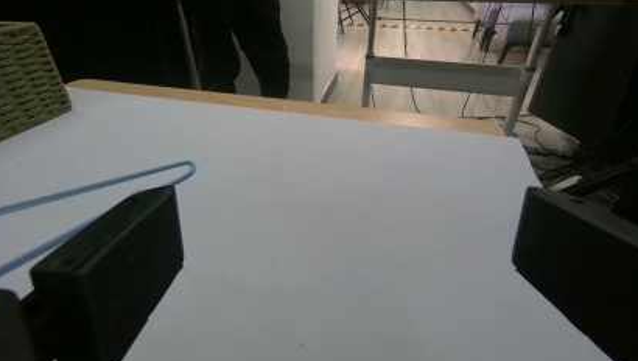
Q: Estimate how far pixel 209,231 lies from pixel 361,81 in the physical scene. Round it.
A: roughly 246 cm
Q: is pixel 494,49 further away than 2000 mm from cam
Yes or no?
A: yes
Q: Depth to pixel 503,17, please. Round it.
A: roughly 302 cm
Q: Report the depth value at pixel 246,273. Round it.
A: roughly 25 cm
